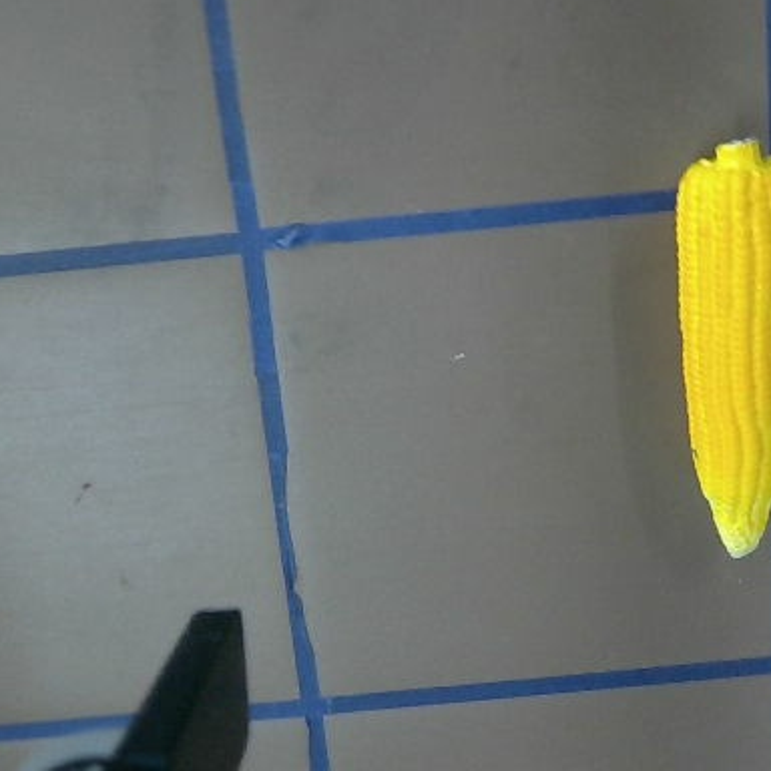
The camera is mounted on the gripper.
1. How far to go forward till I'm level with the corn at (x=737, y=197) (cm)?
21.9cm
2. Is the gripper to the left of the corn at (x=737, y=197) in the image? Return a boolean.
True
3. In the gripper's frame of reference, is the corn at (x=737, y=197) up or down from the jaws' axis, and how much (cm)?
Up by 7.3cm
